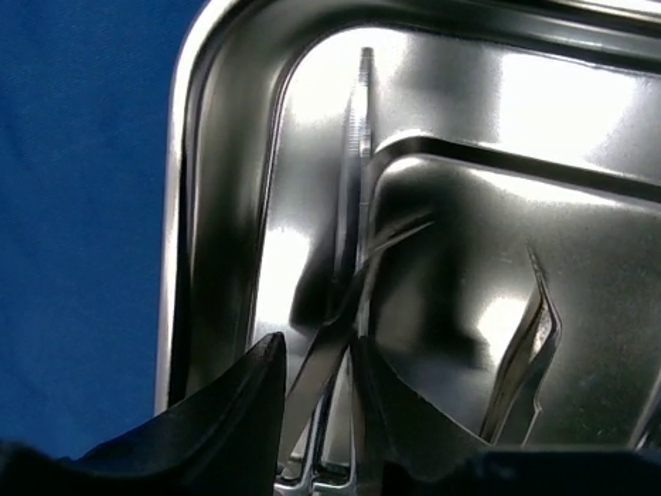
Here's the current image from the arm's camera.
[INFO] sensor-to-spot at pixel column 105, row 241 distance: 16.4 cm.
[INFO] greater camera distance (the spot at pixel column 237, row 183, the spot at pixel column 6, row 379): The spot at pixel column 6, row 379.
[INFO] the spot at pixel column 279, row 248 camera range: 15.4 cm.
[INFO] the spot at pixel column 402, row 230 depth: 14.6 cm.
